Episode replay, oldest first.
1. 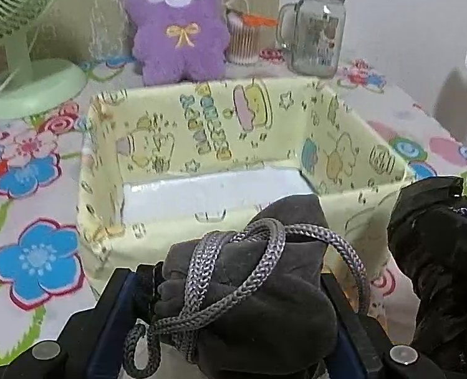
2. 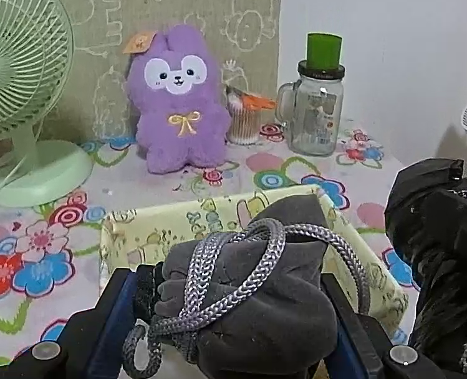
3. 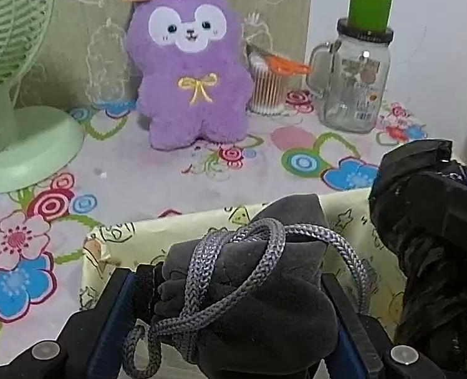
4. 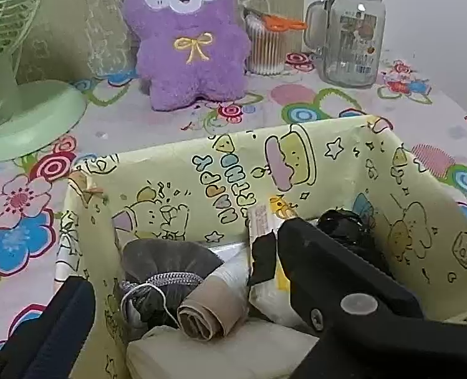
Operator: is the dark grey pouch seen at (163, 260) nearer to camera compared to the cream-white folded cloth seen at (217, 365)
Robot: No.
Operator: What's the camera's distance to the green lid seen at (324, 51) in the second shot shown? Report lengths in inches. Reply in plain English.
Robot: The camera is 20.2 inches from the green lid seen at (324, 51) in the second shot shown.
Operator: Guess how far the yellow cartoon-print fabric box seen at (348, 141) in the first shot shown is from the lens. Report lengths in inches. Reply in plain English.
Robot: Its depth is about 10.9 inches.
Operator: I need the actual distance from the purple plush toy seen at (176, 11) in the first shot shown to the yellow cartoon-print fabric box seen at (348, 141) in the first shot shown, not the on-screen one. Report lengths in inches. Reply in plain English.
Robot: Roughly 12.9 inches.
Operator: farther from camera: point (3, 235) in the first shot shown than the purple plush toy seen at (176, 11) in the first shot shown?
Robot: No.
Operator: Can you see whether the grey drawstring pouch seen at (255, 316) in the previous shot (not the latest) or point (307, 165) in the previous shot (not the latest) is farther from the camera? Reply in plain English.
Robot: Point (307, 165) in the previous shot (not the latest).
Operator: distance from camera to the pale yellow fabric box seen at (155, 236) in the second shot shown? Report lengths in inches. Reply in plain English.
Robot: Approximately 12.5 inches.
